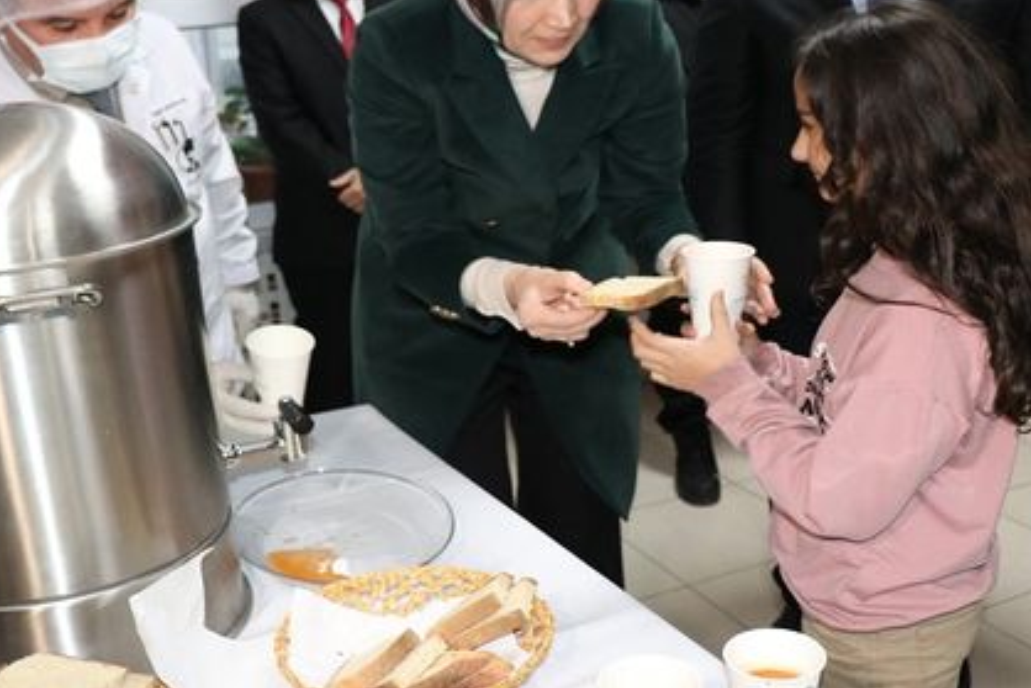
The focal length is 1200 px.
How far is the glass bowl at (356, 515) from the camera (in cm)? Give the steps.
Edge pixels: (232, 523), (454, 519)
Real size ≈ 23.0 cm
Size in the image = √((454 - 232)² + (523 - 519)²) = 222 px
Depth = focal length × real size / size in the image = 1200 × 23.0 / 222 = 124.3 cm
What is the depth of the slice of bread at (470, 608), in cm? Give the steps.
Edge pixels: (430, 637), (514, 579)
Real size ≈ 8.1 cm
Size in the image = √((514 - 430)² + (637 - 579)²) = 102 px
Depth = focal length × real size / size in the image = 1200 × 8.1 / 102 = 95.3 cm
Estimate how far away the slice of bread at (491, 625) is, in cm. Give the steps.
Edge pixels: (453, 649), (530, 579)
Real size ≈ 8.2 cm
Size in the image = √((530 - 453)² + (649 - 579)²) = 104 px
Depth = focal length × real size / size in the image = 1200 × 8.2 / 104 = 94.6 cm
